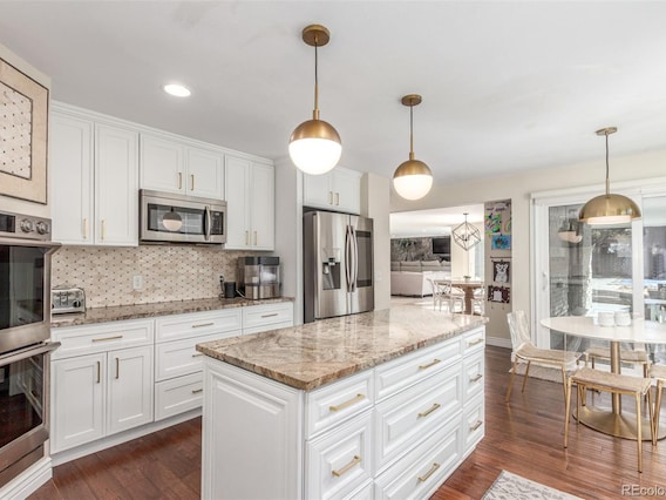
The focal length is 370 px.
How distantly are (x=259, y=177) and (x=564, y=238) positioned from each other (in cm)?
371

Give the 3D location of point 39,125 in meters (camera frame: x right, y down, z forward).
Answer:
(-1.64, -0.70, 1.99)

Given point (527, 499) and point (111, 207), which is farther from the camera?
point (111, 207)

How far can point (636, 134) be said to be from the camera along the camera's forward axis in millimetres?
3285

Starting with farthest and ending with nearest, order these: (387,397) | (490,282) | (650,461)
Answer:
(490,282) > (650,461) > (387,397)

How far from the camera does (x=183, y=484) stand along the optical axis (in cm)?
207

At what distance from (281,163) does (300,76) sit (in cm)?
169

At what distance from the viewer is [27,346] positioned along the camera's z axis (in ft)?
6.11

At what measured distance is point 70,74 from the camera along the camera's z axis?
2.07m

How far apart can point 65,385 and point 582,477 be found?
3.18 meters

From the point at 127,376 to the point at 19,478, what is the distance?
741mm

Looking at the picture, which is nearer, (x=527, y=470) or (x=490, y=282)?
(x=527, y=470)

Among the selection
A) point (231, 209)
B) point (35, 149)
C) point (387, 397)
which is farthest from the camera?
point (231, 209)

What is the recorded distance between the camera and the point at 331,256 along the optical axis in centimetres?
374

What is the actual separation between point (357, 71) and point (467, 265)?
10022 millimetres

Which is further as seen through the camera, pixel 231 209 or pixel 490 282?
pixel 490 282

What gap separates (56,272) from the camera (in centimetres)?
263

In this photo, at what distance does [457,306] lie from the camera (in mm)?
8226

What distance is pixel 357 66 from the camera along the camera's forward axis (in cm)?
205

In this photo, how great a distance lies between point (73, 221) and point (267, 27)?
1911 mm

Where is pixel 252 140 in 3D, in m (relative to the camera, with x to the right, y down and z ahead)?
(-0.72, -0.98, 3.23)

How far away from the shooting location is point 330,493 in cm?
135

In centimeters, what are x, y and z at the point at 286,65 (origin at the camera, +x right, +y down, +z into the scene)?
(-26, -103, 202)
